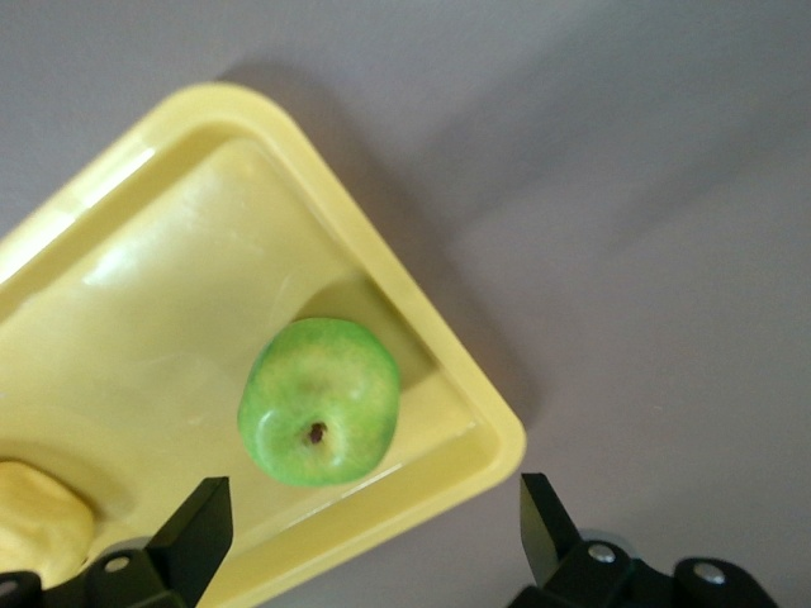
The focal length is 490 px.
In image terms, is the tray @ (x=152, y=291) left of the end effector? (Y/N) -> Y
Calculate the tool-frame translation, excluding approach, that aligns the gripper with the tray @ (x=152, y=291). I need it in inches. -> 4.8 in left; 2.2 in up
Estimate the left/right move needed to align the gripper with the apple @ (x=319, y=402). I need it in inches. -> 1.1 in left
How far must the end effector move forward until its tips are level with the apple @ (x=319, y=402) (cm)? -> 5.3 cm
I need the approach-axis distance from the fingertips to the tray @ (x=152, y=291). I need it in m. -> 0.100 m
